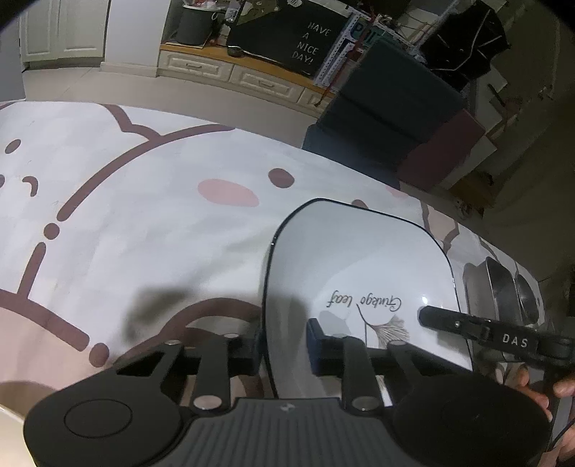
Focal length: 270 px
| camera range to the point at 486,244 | 0.401m |
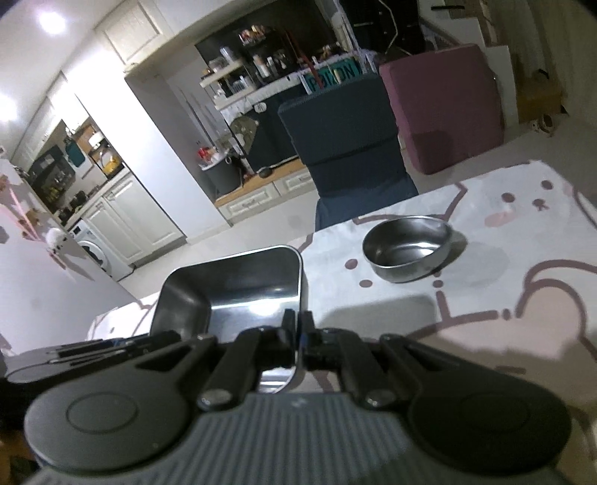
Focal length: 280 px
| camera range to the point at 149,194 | 2.081m |
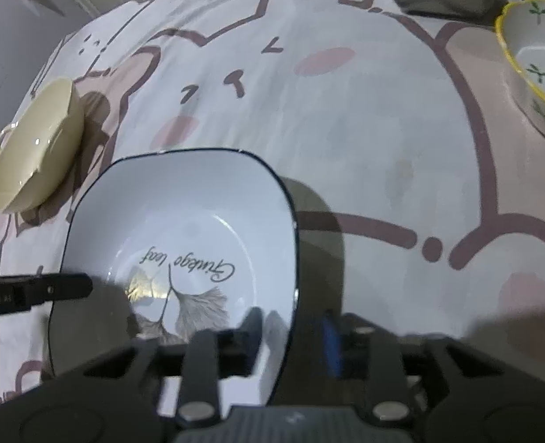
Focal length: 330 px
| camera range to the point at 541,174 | 0.159m |
